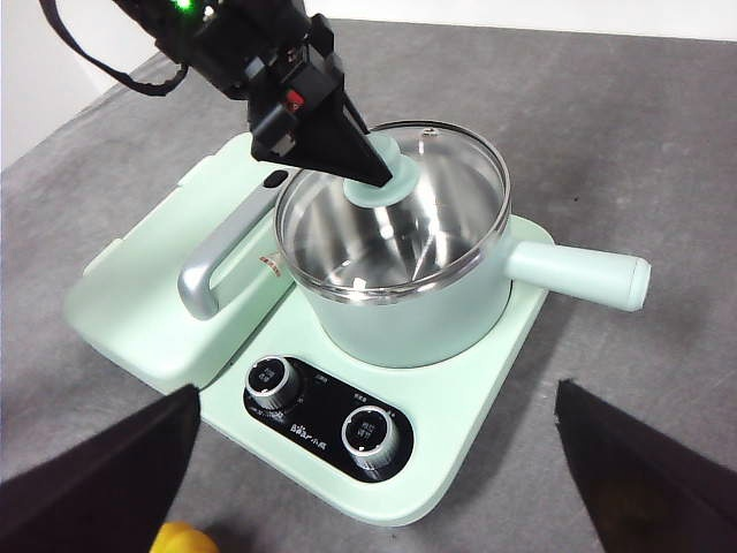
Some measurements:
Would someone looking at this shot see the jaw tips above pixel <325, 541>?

Yes.

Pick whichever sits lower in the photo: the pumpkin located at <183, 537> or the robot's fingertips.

In the photo, the pumpkin located at <183, 537> appears lower than the robot's fingertips.

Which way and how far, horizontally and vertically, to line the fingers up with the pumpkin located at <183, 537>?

Slide 0.125 m to the left and 0.205 m down.

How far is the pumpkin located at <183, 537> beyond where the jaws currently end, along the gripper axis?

Looks like 0.146 m.

